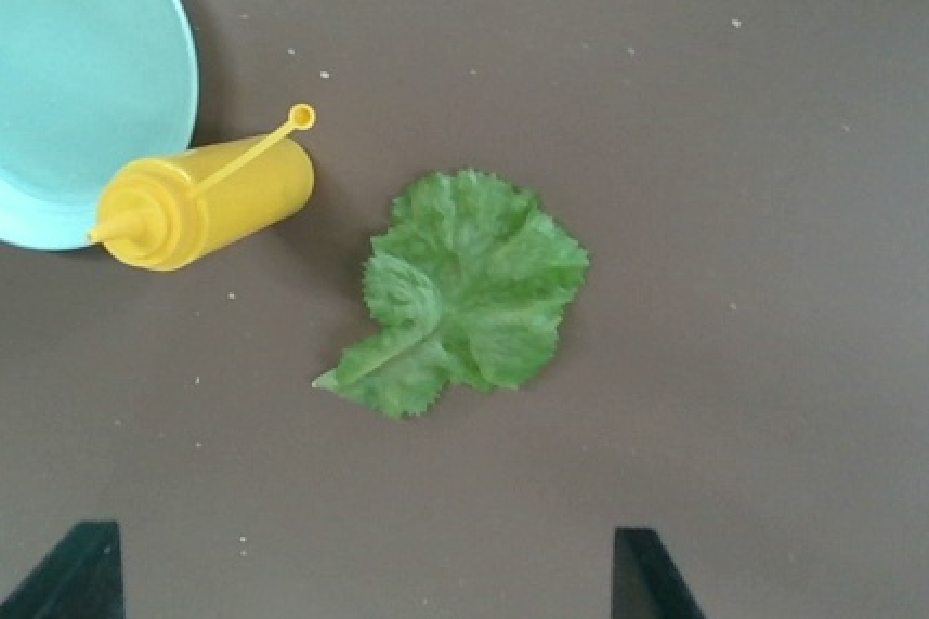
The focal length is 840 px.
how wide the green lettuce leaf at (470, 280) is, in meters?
About 0.108 meters
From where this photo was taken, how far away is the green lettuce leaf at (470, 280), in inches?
About 18.0 inches
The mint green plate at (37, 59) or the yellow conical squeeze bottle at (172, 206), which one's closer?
The yellow conical squeeze bottle
